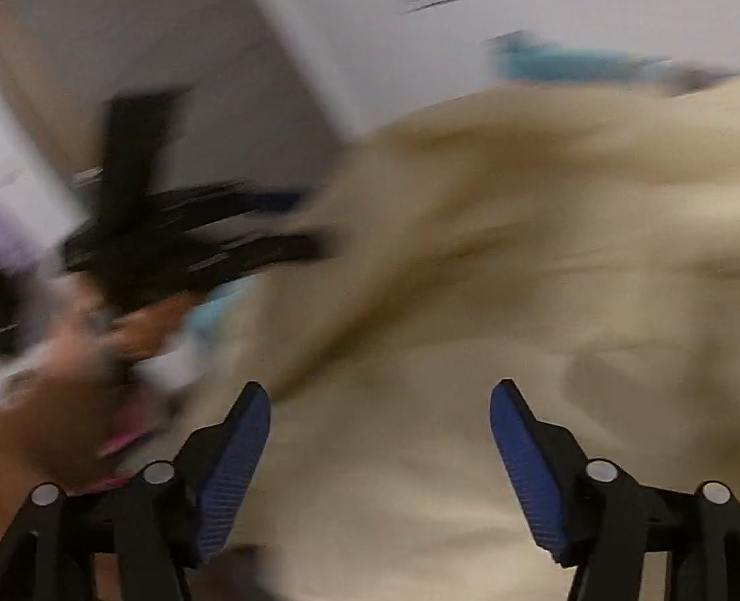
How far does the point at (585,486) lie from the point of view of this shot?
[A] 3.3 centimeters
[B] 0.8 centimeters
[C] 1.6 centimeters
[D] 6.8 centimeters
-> [D]
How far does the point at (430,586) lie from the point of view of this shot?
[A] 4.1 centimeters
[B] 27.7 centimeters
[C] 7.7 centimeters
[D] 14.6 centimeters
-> [D]
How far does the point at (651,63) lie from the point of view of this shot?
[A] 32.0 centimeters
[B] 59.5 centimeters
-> [A]
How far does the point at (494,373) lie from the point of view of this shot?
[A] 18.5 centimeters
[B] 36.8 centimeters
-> [A]
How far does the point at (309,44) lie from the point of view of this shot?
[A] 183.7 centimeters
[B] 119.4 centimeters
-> [B]
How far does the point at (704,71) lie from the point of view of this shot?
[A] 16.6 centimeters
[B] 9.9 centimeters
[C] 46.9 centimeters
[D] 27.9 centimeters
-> [D]
